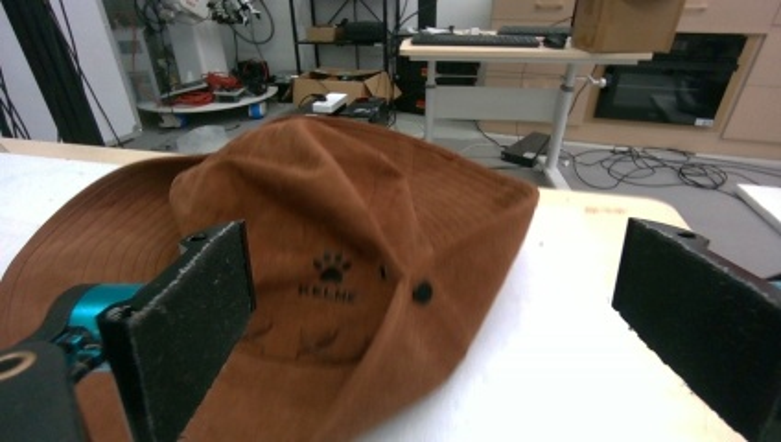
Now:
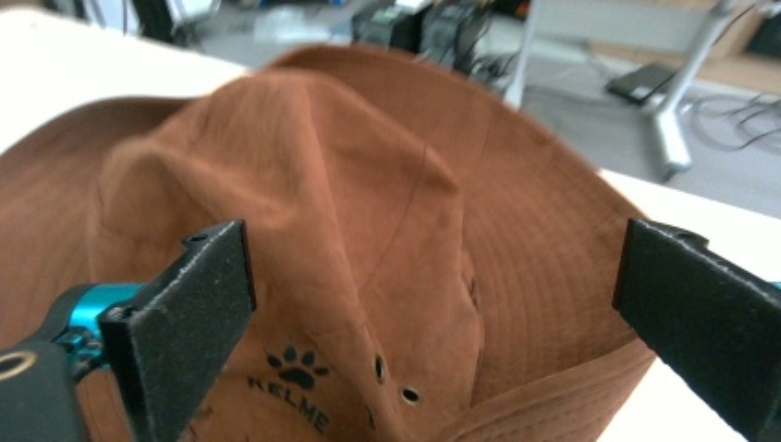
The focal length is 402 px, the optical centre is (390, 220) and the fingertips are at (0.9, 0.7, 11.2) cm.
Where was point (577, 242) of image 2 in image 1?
[484, 208]
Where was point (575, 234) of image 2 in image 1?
[482, 204]
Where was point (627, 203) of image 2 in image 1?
[511, 176]
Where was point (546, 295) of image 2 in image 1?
[471, 240]
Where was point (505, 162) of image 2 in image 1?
[429, 176]
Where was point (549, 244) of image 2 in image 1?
[468, 213]
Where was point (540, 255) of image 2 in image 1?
[463, 219]
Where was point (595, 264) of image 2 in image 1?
[497, 215]
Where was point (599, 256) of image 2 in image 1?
[498, 211]
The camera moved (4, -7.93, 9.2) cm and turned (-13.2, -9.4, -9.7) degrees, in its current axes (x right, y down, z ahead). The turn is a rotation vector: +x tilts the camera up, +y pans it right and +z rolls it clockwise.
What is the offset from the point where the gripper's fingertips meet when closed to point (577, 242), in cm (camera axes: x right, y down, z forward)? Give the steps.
In image 1: (484, 208)
Lens distortion: small
With the camera's turn undone = (484, 208) rotated by (13.2, 9.4, 9.7) degrees = (570, 134)
Shift in y = 134 − 242 = -108 px
Pixels from centre = 134 − 220 = -86 px
Depth = (focal length × move down − pixels from centre × move ahead) ÷ shift = (402 × (-7.93) − (-86) × 9.2) ÷ (-108) = (-3187.86 − (-791.2)) ÷ (-108) = -2396.66 ÷ (-108) = 22.2 cm
Right of the camera = (x − centre x) × depth ÷ focal length = (577 − 390) × 22.2 ÷ 402 = 10.3 cm
Down from the camera = (y − centre y) × depth ÷ focal length = (242 − 220) × 22.2 ÷ 402 = 1.2 cm
Offset = (right, down, depth) − fingertips = (10.3, 1.2, 22.2) − (0.9, 0.7, 11.2) = (9.4, 0.5, 11.0) cm
Between the fingers? no
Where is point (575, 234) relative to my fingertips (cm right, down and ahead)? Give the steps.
In image 1: (482, 204)
Lens distortion: small
With the camera's turn undone = (482, 204) rotated by (13.2, 9.4, 9.7) degrees = (569, 129)
Shift in y = 129 − 234 = -105 px
Pixels from centre = 129 − 220 = -91 px
Depth = (focal length × move down − pixels from centre × move ahead) ÷ shift = (402 × (-7.93) − (-91) × 9.2) ÷ (-105) = (-3187.86 − (-837.2)) ÷ (-105) = -2350.66 ÷ (-105) = 22.4 cm
Right of the camera = (x − centre x) × depth ÷ focal length = (575 − 390) × 22.4 ÷ 402 = 10.3 cm
Down from the camera = (y − centre y) × depth ÷ focal length = (234 − 220) × 22.4 ÷ 402 = 0.8 cm
Offset = (right, down, depth) − fingertips = (10.3, 0.8, 22.4) − (0.9, 0.7, 11.2) = (9.4, 0.1, 11.2) cm
Between the fingers? no
